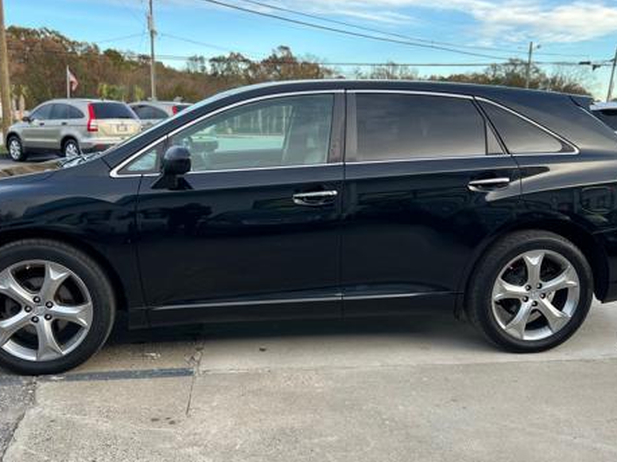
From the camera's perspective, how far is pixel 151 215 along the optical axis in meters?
3.57

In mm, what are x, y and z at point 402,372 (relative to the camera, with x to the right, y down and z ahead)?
(574, 868, 3821)

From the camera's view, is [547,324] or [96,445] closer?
[96,445]

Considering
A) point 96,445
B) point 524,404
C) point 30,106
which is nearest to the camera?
point 96,445

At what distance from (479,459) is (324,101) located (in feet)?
7.39

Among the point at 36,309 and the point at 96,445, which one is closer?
the point at 96,445

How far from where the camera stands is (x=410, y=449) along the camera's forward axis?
2.96 meters

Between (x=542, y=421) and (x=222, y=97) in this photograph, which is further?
(x=222, y=97)

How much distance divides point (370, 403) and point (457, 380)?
64cm

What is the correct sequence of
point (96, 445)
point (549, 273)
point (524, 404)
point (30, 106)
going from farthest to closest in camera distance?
point (30, 106)
point (549, 273)
point (524, 404)
point (96, 445)

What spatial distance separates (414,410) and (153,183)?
1930 millimetres

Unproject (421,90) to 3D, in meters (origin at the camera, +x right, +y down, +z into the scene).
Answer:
(0.72, -0.90, 4.10)

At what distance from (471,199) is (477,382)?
111cm

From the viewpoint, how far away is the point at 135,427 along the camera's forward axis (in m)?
3.06

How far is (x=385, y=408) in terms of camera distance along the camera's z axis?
11.0 ft

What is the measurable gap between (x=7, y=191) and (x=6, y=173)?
1.40ft

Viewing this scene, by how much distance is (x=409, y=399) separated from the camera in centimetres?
347

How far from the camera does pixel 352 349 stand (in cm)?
416

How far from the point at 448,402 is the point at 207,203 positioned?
1758 millimetres

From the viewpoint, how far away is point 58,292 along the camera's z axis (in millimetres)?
3614

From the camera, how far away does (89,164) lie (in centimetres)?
364

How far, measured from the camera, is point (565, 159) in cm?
412

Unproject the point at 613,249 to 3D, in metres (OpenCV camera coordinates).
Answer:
(1.98, 0.12, 4.16)
